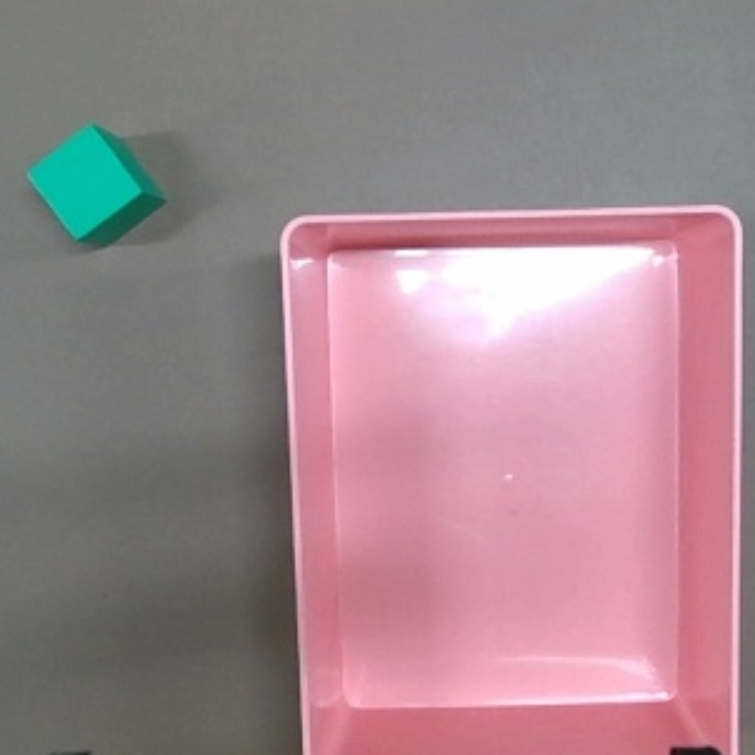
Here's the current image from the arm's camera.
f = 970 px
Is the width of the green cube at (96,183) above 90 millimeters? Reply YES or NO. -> NO.
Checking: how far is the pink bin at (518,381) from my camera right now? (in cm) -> It's about 60.8 centimeters away.
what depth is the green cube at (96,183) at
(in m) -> Somewhere near 0.552 meters.
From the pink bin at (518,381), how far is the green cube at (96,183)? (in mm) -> I'd say 275 millimeters.
